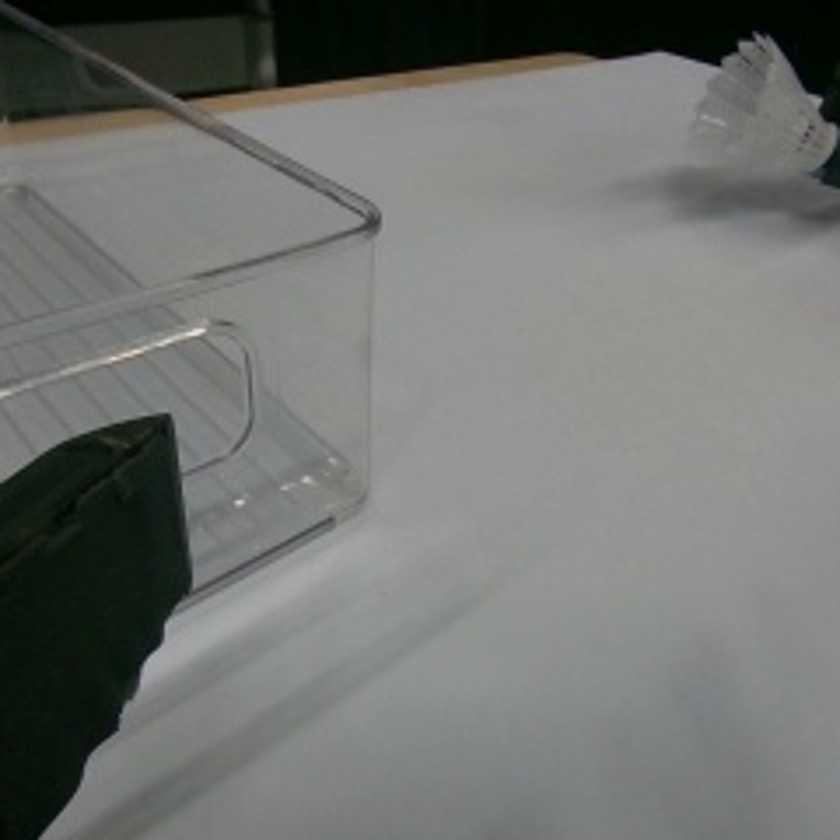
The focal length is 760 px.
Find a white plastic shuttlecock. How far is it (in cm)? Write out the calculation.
Location: (761, 131)
Opposite edges: (719, 76), (786, 169)
Span in the image = √((786 − 719)² + (169 − 76)²) = 115 px
True span ≈ 5.7 cm
Distance from the camera = focal length × true span ÷ span in the image = 760 × 5.7 ÷ 115 = 37.7 cm
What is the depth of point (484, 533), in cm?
19.7
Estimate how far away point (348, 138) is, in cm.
42.3
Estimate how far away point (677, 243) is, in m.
0.354
